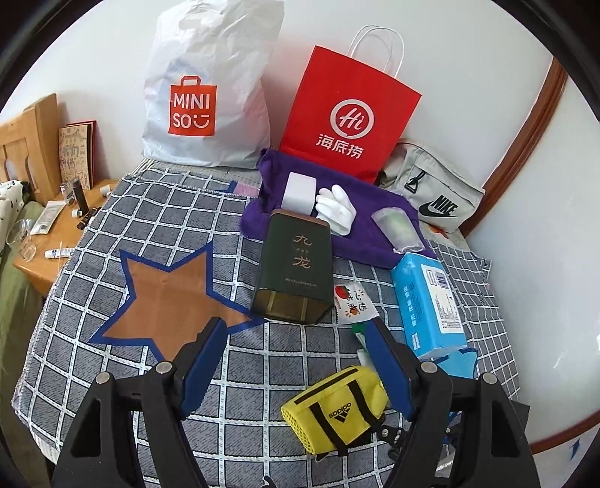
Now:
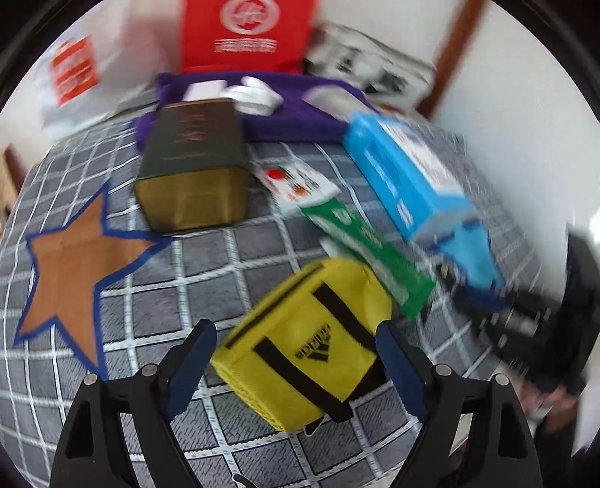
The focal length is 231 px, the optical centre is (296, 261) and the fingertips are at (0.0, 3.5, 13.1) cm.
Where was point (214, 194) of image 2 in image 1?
[299, 300]
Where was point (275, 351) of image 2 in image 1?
[319, 410]
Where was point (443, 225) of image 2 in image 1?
[439, 354]
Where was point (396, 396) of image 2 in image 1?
[373, 453]
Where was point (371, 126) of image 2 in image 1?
[414, 268]
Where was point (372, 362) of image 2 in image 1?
[366, 429]
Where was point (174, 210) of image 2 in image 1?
[269, 300]
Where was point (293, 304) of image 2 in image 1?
[337, 387]
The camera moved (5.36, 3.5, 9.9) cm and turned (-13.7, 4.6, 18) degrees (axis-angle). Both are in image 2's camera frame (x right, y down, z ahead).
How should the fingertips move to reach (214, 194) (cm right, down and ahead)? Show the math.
Same point in image 1: (299, 300)
Lens distortion: too large to triangulate
Depth by eye ≈ 14.3 cm
Right of the camera ≈ -5.4 cm
Down from the camera ≈ -4.5 cm
From the fingertips = (right, down, depth) − fingertips = (-5.4, -4.5, 14.3) − (0.0, 3.5, 13.1) = (-5.4, -8.0, 1.2) cm
Between the fingers? no
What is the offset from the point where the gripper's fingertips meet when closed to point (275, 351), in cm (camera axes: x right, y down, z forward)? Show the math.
Same point in image 1: (319, 410)
Lens distortion: too large to triangulate
Depth by eye ≈ 11.8 cm
Right of the camera ≈ -1.1 cm
Down from the camera ≈ 4.9 cm
From the fingertips = (right, down, depth) − fingertips = (-1.1, 4.9, 11.8) − (0.0, 3.5, 13.1) = (-1.1, 1.4, -1.3) cm
Between the fingers? maybe
